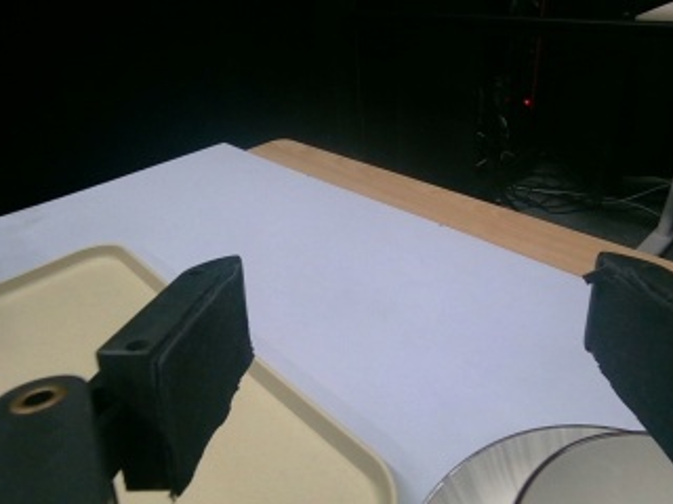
Looking at this photo, what's the depth of the surface at <518, 177> in inches? Number only. -> 75.4
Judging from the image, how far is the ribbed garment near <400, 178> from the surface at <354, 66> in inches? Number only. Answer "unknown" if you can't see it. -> unknown
Which object has the greater depth, the surface at <667, 148> or the surface at <575, 467>? -> surface at <667, 148>
